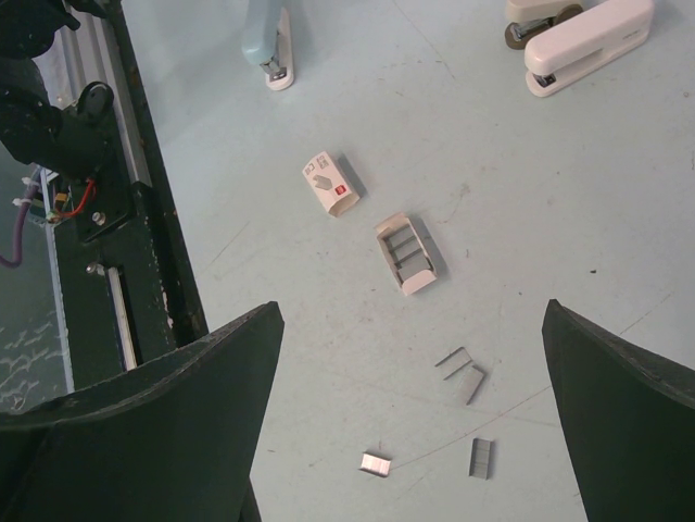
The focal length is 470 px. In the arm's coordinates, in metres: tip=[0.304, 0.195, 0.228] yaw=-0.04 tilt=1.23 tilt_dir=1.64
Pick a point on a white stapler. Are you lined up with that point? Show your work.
White stapler: pixel (266, 35)
Going straight down, the gripper lands at: (493, 374)
Error right in the picture ≈ -0.195 m
Error up in the picture ≈ 0.317 m
Picture right, in the arm's axes = (cos(yaw), sin(yaw)) = (cos(-0.04), sin(-0.04)) = (0.999, -0.040)
Picture up, in the arm's axes = (-sin(yaw), cos(yaw)) = (0.040, 0.999)
Move = error right × picture right + error up × picture up = -0.195 × (0.999, -0.040) + 0.317 × (0.040, 0.999) = (-0.182, 0.324) m
Target = tip + move = (0.304, 0.195) + (-0.182, 0.324) = (0.122, 0.519) m
Distance to move = √((-0.182)² + 0.324²) = 0.372 m
Lined up (within 0.02 m)? 0.372 ≥ 0.02, so no
